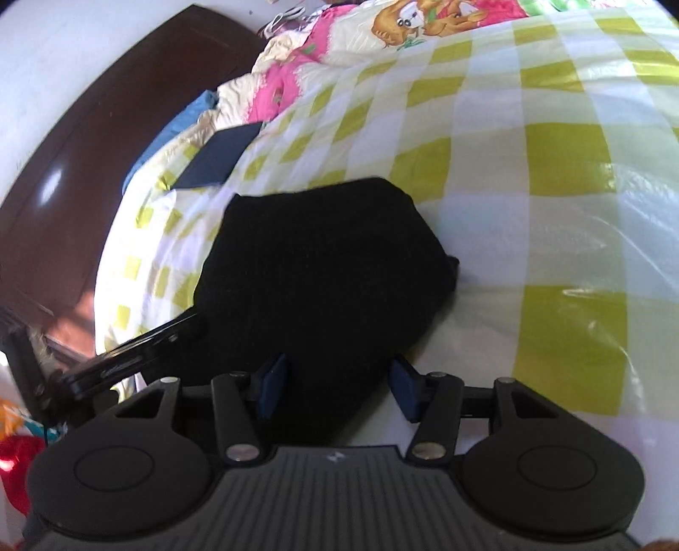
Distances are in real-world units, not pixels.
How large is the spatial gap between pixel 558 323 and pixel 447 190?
0.108 m

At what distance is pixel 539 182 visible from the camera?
143 millimetres

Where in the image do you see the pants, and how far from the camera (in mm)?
(323, 263), 159 mm

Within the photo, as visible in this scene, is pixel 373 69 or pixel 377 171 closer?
pixel 377 171

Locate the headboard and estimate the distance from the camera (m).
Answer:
[85, 140], 0.660 m

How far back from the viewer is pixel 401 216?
165mm

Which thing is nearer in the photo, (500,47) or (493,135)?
(493,135)

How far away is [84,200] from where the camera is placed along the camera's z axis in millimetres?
669

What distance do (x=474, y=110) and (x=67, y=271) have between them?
0.967 metres

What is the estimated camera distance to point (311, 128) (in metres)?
0.397

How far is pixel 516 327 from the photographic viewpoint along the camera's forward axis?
126mm

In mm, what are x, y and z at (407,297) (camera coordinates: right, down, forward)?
(35, 7, 151)

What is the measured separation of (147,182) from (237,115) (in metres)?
0.292

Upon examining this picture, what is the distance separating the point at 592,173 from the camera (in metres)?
0.121

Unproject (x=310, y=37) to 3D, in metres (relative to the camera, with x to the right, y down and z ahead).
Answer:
(-0.089, -0.863, 0.849)

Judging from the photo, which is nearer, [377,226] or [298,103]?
[377,226]

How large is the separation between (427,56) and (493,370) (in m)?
0.367

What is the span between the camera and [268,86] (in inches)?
26.77

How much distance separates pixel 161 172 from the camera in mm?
604
